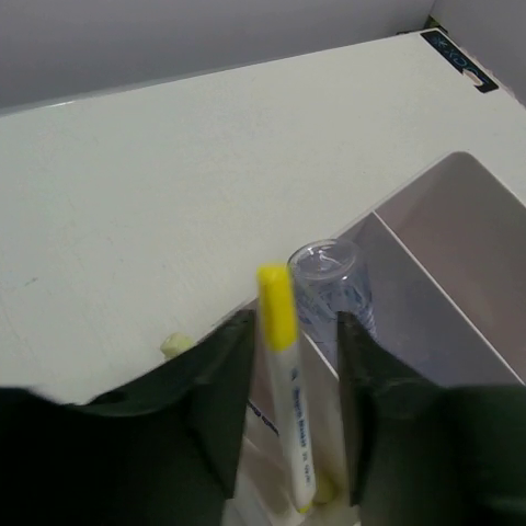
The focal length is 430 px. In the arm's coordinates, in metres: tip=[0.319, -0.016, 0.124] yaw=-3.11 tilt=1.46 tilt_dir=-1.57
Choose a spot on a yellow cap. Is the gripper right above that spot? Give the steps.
Yellow cap: pixel (277, 309)
Going straight down, the gripper lands at: (239, 402)
Error right in the image: about -0.012 m, after correcting for the viewing angle (in raw pixels, the point is right of the landing spot)
Error up in the image: about -0.016 m, after correcting for the viewing angle (in raw pixels, the point is above the landing spot)
Image right, in the arm's axes = (cos(yaw), sin(yaw)) = (cos(-3.11), sin(-3.11)) = (-1.000, -0.032)
Image up, in the arm's axes = (-sin(yaw), cos(yaw)) = (0.032, -1.000)
Move = error right * image right + error up * image up = -0.012 * (-1.000, -0.032) + (-0.016) * (0.032, -1.000) = (0.011, 0.016) m
New position = tip + move = (0.319, -0.016) + (0.011, 0.016) = (0.330, 0.000) m
Distance to move = sqrt(0.011^2 + 0.016^2) = 0.019 m
Lined up (within 0.02 m)? 0.019 < 0.02, so yes
